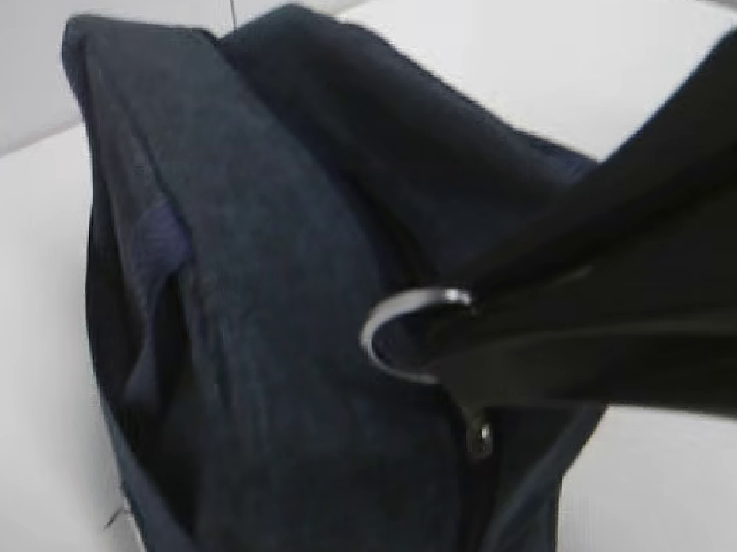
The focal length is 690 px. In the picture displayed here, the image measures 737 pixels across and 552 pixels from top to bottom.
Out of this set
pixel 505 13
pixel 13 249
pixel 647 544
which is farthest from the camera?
pixel 505 13

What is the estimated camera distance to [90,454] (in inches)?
13.46

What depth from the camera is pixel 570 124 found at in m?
0.51

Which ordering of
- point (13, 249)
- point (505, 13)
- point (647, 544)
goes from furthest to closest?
point (505, 13)
point (13, 249)
point (647, 544)

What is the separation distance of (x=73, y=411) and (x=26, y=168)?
20.8 centimetres

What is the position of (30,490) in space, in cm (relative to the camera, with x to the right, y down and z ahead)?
(-15.9, 10.1, 33.0)

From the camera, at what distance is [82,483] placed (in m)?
0.33

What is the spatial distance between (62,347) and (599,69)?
17.53 inches

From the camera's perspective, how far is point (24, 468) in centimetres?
33.7

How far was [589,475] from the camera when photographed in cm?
32.9

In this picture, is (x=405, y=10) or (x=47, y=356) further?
(x=405, y=10)

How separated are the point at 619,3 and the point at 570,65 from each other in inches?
4.53

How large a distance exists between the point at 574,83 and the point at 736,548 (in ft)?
1.19

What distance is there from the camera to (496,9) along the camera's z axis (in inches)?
24.58

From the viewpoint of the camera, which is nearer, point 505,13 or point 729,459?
point 729,459

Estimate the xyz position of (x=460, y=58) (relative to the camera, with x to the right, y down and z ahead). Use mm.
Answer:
(76, -180, 573)

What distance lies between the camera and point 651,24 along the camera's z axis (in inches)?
23.67

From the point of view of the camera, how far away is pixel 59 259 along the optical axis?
0.42m

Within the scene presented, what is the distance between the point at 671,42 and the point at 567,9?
9.6 cm

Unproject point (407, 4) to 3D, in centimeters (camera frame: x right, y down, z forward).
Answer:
(3.6, -24.7, 63.2)

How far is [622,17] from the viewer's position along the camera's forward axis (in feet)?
2.00

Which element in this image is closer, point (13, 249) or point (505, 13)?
point (13, 249)

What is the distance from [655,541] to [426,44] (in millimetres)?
425
